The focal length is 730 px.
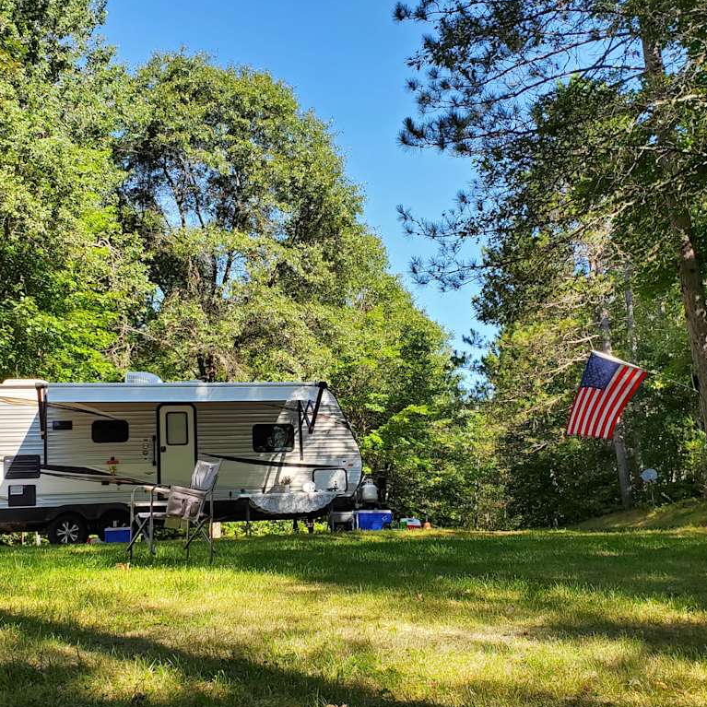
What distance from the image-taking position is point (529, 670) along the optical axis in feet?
11.1

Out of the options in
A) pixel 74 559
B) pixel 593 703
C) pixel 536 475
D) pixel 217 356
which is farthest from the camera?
pixel 536 475

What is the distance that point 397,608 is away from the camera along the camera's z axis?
481 cm

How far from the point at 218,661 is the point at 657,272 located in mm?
12490

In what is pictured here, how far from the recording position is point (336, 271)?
24785 mm

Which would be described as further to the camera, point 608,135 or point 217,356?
point 217,356

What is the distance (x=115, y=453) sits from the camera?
512 inches

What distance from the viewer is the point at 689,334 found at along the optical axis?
491 inches

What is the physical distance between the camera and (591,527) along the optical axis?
18626 mm

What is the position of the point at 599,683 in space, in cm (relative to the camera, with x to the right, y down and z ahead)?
(107, 143, 319)

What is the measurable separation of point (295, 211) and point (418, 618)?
67.5 ft

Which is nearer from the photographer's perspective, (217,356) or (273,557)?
(273,557)

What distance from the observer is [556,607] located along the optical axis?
4789 millimetres

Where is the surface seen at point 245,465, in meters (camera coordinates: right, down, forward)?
(-2.04, 2.13, 13.70)

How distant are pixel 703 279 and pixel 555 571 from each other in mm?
9555

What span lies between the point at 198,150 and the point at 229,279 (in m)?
4.00

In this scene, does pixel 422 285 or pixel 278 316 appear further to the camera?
pixel 278 316

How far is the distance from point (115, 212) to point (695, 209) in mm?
15288

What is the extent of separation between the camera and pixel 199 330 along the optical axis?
781 inches

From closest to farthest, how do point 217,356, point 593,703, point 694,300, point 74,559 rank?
point 593,703 → point 74,559 → point 694,300 → point 217,356

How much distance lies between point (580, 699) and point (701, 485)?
1656cm

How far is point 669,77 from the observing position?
8.53 metres

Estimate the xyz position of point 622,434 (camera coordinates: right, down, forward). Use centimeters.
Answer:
(838, 255, 2323)
